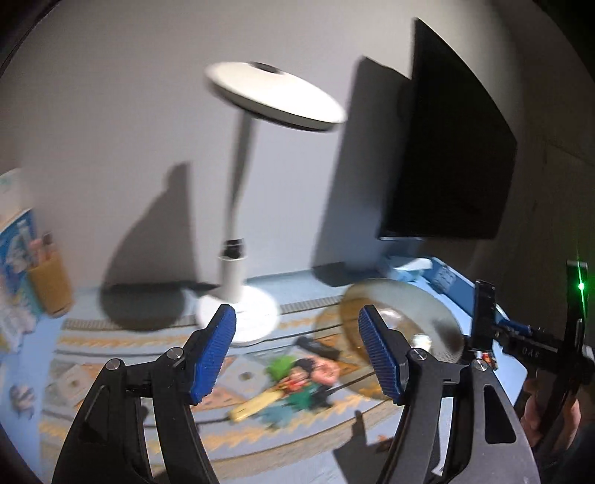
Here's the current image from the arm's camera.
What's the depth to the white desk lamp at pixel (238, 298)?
Roughly 0.426 metres from the viewpoint.
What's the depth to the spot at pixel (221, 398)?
Roughly 0.262 metres from the viewpoint.
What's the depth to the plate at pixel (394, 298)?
Roughly 0.495 metres from the viewpoint.
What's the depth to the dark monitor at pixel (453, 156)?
Roughly 0.448 metres from the viewpoint.
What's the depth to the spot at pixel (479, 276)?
Roughly 1.298 metres from the viewpoint.
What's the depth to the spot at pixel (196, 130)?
Roughly 0.325 metres from the viewpoint.
